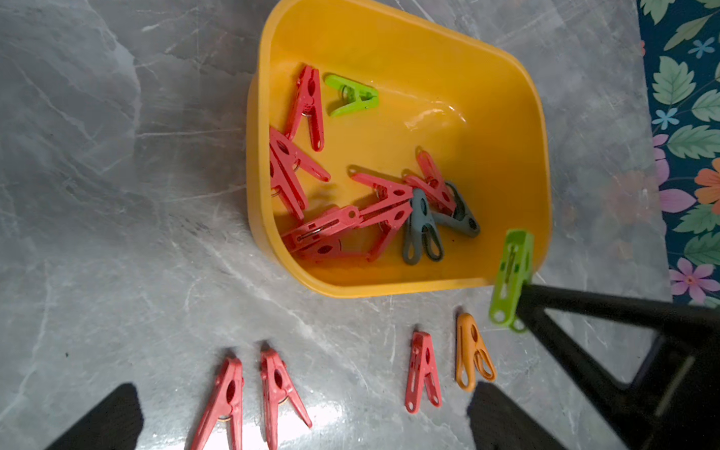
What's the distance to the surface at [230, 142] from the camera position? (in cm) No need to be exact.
21 cm
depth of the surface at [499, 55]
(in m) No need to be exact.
0.27 m
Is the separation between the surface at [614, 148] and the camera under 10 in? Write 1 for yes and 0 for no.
0
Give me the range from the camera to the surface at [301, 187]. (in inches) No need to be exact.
9 in
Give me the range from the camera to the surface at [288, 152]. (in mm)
225 mm
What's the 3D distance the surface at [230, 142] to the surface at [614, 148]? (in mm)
540 mm
